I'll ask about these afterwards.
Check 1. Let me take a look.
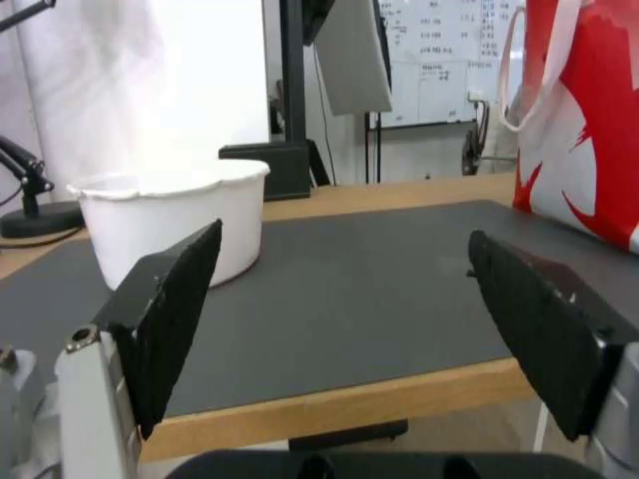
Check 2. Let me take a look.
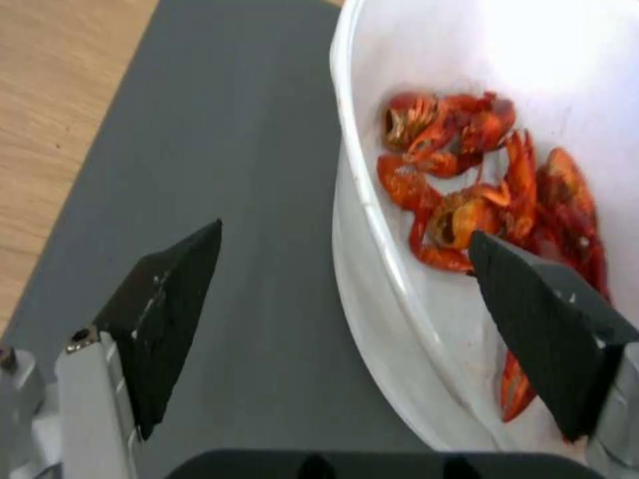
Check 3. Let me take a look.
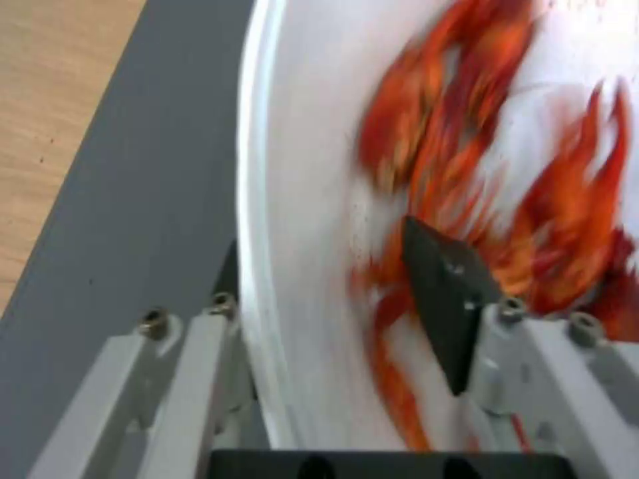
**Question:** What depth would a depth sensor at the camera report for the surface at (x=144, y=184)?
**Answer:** 0.173 meters.

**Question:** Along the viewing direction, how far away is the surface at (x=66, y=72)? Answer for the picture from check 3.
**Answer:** Approximately 0.191 meters.

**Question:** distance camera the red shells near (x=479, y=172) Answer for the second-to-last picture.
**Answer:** That's 0.219 meters.

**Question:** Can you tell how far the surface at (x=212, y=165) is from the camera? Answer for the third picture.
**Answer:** Roughly 0.181 meters.

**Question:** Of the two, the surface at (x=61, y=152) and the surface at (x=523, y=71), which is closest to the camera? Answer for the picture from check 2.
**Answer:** the surface at (x=61, y=152)

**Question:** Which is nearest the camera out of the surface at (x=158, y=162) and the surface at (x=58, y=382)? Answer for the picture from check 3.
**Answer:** The surface at (x=58, y=382), by the look of it.

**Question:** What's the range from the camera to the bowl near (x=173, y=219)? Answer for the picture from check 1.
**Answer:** 0.330 meters, roughly.

